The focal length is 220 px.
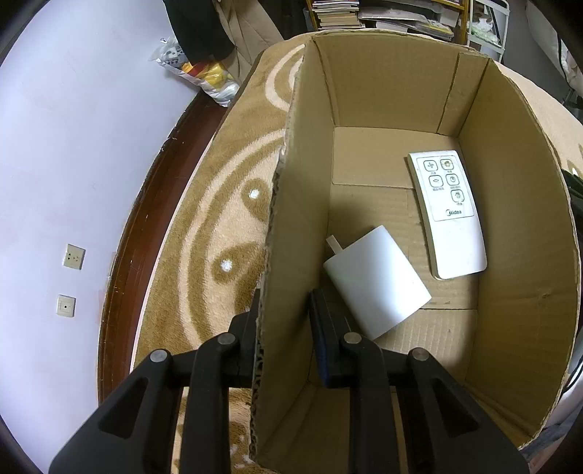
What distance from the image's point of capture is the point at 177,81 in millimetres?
775

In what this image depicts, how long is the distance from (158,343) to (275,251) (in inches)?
8.90

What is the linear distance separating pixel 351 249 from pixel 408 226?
2.31 inches

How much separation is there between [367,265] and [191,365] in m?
0.115

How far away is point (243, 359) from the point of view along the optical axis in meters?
0.070

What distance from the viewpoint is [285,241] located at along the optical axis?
0.085 m

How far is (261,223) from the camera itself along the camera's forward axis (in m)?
0.212

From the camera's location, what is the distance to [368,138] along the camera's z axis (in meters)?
0.189

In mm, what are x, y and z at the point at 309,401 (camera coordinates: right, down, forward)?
(15, 121, 135)

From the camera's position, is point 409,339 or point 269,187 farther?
point 269,187

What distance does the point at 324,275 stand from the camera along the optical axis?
0.543ft

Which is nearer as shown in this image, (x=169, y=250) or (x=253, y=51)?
(x=169, y=250)

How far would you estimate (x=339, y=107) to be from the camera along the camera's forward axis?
176mm

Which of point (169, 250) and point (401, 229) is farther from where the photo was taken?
point (169, 250)

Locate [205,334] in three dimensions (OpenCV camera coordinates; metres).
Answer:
(-0.081, 0.095, 0.196)

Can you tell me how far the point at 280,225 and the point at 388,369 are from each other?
66 mm

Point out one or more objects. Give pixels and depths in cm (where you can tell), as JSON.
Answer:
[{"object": "white charger", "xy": [375, 284], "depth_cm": 13.3}, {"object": "plastic bag", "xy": [204, 73], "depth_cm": 72.5}, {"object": "open cardboard box", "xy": [510, 255]}, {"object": "white remote", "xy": [448, 218], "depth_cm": 14.0}]

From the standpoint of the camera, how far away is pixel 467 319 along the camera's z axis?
0.414 feet
